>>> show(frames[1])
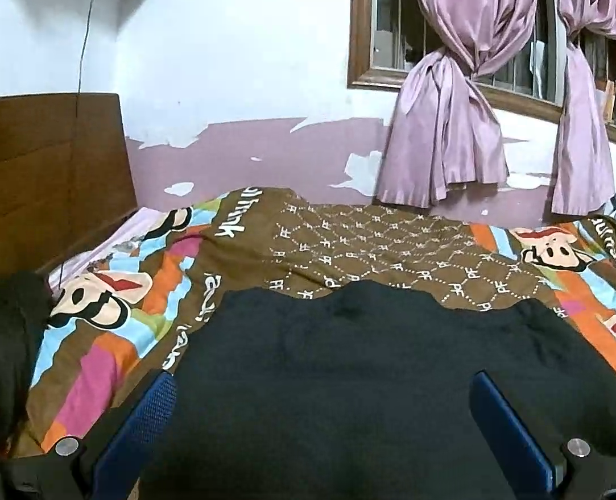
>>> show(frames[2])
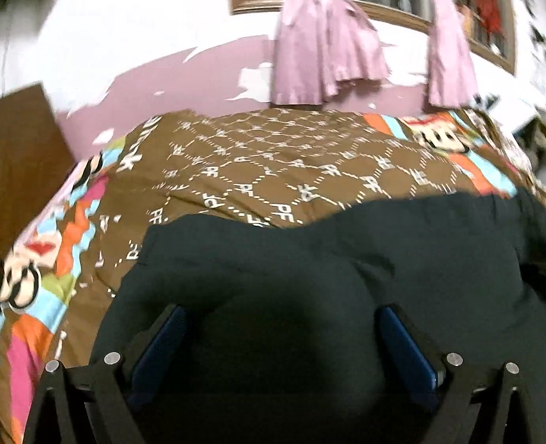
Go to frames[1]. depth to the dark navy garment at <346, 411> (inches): 10
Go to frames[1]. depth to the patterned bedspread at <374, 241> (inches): 38
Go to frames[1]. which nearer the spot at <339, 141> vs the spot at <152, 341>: spot at <152, 341>
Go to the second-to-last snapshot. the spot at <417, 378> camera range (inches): 10
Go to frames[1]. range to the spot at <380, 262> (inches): 30
